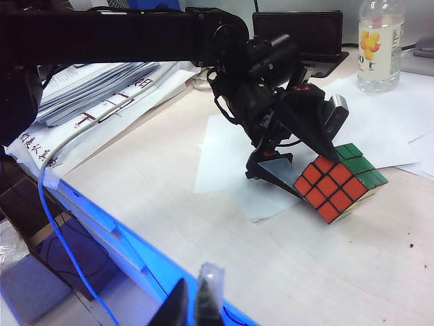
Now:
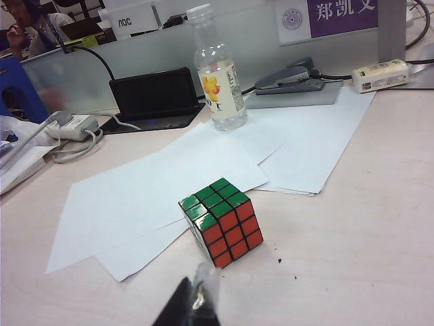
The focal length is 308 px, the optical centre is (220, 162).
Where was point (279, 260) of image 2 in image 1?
[411, 245]
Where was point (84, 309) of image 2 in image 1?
[224, 227]
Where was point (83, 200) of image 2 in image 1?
[220, 132]
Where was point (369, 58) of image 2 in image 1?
out of view
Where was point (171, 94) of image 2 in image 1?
[314, 37]
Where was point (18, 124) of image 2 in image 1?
hidden
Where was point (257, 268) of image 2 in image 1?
[386, 245]
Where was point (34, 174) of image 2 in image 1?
[177, 95]
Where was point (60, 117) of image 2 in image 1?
hidden
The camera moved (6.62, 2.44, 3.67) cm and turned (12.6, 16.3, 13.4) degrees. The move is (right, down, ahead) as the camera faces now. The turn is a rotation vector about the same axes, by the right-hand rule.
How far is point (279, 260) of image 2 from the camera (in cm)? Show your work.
Match in image 1: (411, 245)
Lens distortion: small
With the camera's turn undone = (411, 245) rotated by (-12.6, -16.3, -13.4) degrees = (334, 271)
Shift in x = 334 − 279 = 55 px
Pixels from centre = 334 − 220 = 114 px
Depth = (focal length × move right − pixels from centre × move ahead) / shift = (308 × 6.62 − 114 × 3.67) / 55 = (2038.96 − 418.38) / 55 = 1620.58 / 55 = 29.5 cm
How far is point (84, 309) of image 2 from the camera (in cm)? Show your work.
Match in image 1: (224, 227)
Lens distortion: small
With the camera's turn undone = (224, 227) rotated by (-12.6, -16.3, -13.4) degrees = (157, 314)
Shift in x = 157 − 84 = 73 px
Pixels from centre = 157 − 220 = -63 px
Depth = (focal length × move right − pixels from centre × move ahead) / shift = (308 × 6.62 − (-63) × 3.67) / 73 = (2038.96 − (-231.21)) / 73 = 2270.17 / 73 = 31.1 cm
